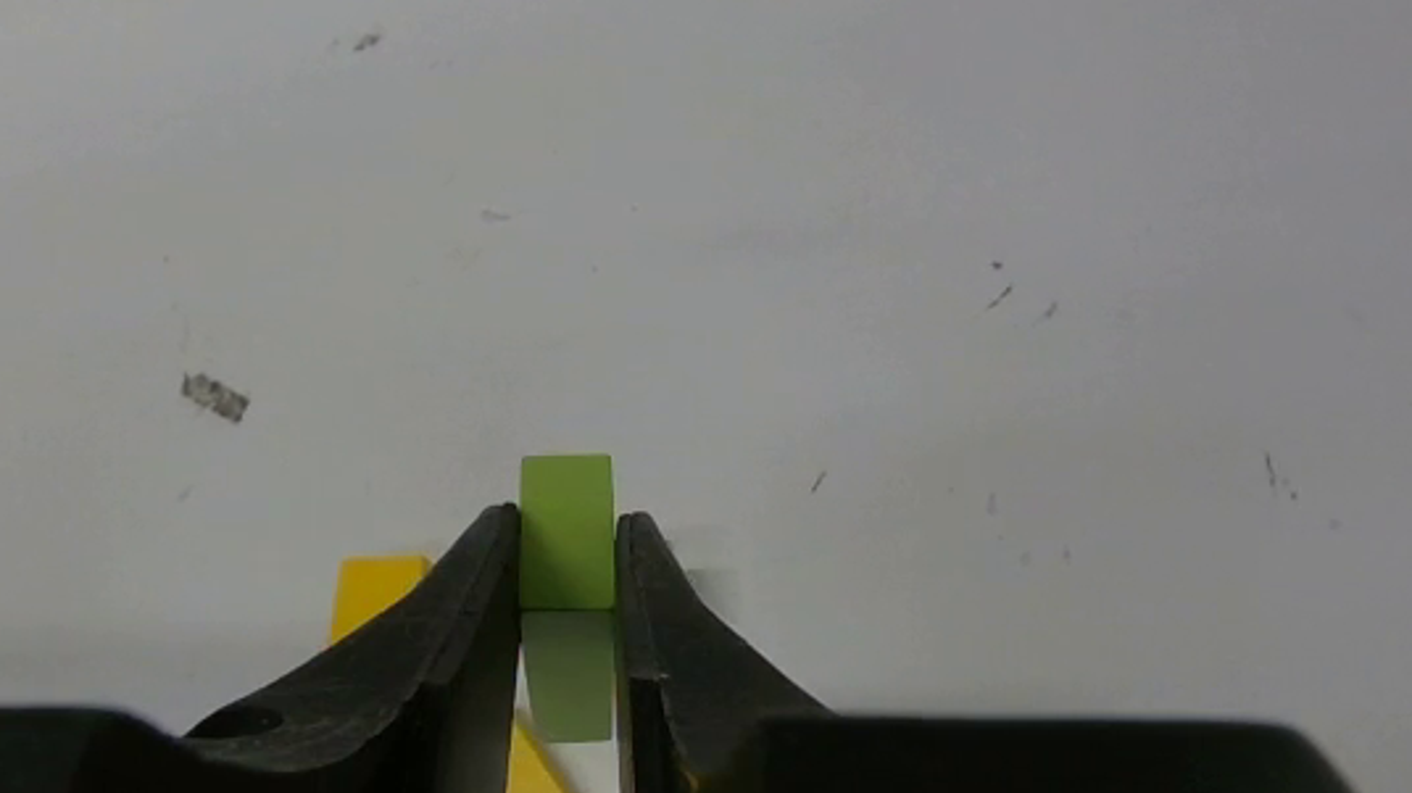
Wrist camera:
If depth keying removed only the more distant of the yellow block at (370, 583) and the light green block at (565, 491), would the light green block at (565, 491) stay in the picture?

yes

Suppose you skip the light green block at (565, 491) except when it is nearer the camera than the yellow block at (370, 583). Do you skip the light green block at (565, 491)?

no

